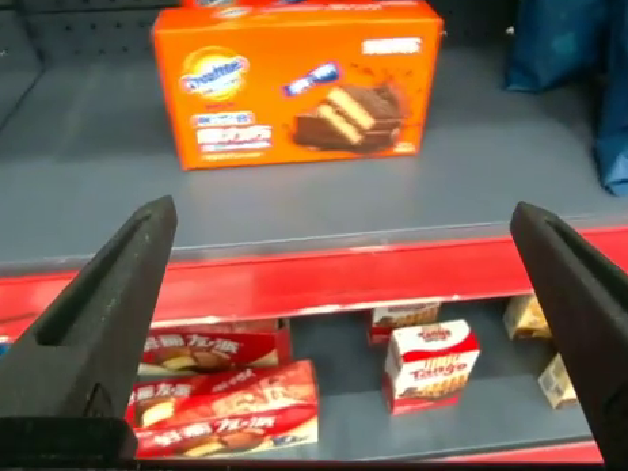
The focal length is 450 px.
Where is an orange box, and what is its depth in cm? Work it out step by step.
Pixel: (297, 79)
Edge pixels: (165, 89), (432, 79)
Apparent span = sqrt((432 - 165)**2 + (89 - 79)**2) = 267 px
Real span ~ 17.7 cm
Distance = focal length * real span / apparent span = 450 * 17.7 / 267 = 29.8 cm
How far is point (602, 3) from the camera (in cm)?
35.7
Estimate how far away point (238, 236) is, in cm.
27.7
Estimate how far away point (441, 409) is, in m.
0.606
